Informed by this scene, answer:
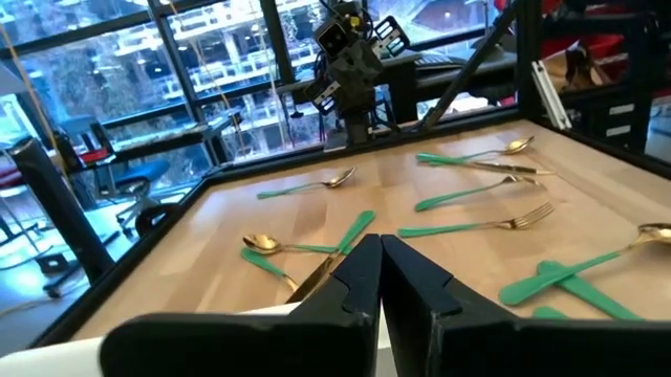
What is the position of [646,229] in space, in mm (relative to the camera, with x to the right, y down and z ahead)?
(291, 36, 317)

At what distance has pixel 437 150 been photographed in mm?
661

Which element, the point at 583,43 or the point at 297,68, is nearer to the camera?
the point at 297,68

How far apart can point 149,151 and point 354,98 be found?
1.732 meters

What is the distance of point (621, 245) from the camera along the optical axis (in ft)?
1.048

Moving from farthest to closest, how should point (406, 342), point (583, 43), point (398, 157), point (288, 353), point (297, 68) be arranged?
point (583, 43), point (297, 68), point (398, 157), point (406, 342), point (288, 353)

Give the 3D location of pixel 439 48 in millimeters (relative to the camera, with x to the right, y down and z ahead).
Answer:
(976, -1382, 3251)

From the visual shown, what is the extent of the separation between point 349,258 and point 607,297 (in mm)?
290

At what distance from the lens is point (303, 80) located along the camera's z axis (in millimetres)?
1091

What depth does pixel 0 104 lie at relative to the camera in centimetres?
268.4

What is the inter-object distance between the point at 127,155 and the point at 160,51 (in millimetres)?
1634

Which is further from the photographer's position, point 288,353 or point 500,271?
point 500,271

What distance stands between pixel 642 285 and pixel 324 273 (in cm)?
28.7

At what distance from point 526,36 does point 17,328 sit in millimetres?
2856

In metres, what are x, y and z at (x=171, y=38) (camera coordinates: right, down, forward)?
(-1.536, -1.416, 3.092)

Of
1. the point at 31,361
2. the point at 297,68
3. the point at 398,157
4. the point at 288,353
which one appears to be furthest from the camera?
the point at 297,68

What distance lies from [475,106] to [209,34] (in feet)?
9.946

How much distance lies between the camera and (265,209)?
59.0 cm

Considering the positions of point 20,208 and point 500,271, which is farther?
point 20,208

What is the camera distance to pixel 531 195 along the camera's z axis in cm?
43.6

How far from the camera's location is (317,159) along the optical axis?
759mm

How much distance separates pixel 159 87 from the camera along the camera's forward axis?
3.245 meters

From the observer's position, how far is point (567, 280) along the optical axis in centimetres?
29.5
